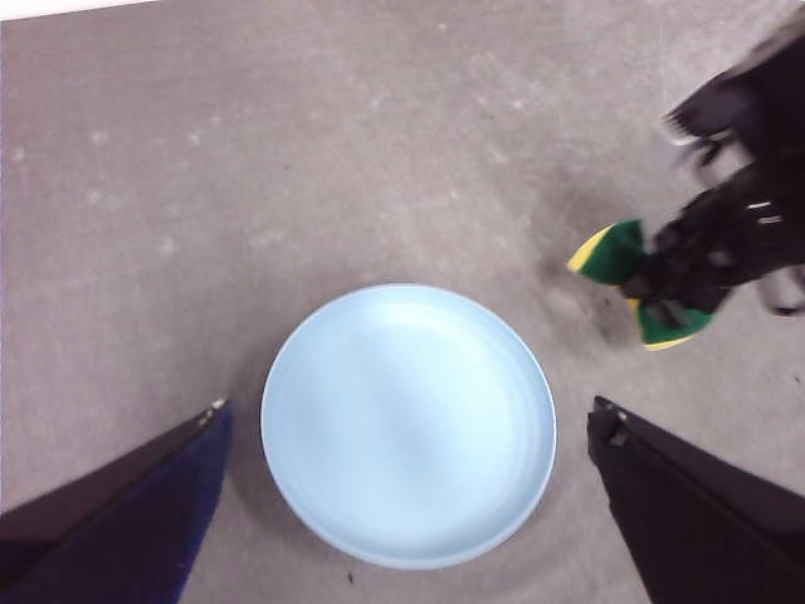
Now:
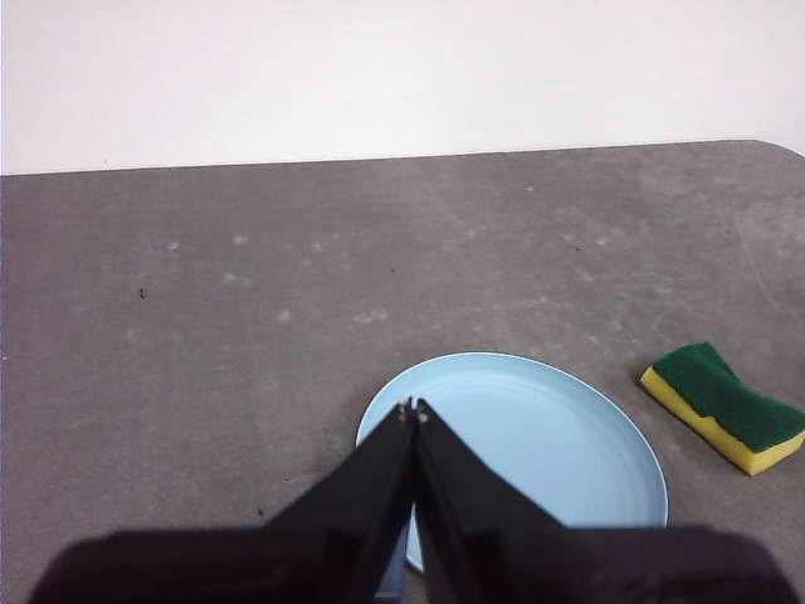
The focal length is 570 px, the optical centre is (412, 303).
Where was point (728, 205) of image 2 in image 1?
[656, 38]
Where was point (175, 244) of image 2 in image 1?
[20, 152]
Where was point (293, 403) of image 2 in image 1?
[192, 360]
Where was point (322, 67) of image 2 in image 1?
out of view
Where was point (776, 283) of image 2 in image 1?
[689, 147]
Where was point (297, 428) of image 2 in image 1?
[200, 391]
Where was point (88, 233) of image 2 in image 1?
out of view
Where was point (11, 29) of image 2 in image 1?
out of view
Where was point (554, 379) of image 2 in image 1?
[459, 306]
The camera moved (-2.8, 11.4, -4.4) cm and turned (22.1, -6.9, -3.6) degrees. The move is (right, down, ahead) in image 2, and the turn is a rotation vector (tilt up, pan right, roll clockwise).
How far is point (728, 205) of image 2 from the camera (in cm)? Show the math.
Match in image 1: (656, 38)
Lens distortion: small
Without the rotation = (656, 38) rotated by (-22.1, 6.9, 3.6) degrees = (724, 284)
Disparity in y = 284 - 205 = 79 px
Pixels from centre = 284 - 303 = -19 px
Depth = (focal length × move down - pixels from centre × move ahead) / disparity = (570 × 11.4 - (-19) × (-4.4)) / 79 = (6498 - 83.6) / 79 = 6414.4 / 79 = 81.2 cm
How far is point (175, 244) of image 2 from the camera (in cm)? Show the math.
Match in image 1: (20, 152)
Lens distortion: small
Without the rotation = (20, 152) rotated by (-22.1, 6.9, 3.6) degrees = (127, 358)
Disparity in y = 358 - 244 = 114 px
Pixels from centre = 358 - 303 = 55 px
Depth = (focal length × move down - pixels from centre × move ahead) / disparity = (570 × 11.4 - 55 × (-4.4)) / 114 = (6498 - (-242)) / 114 = 6740 / 114 = 59.1 cm
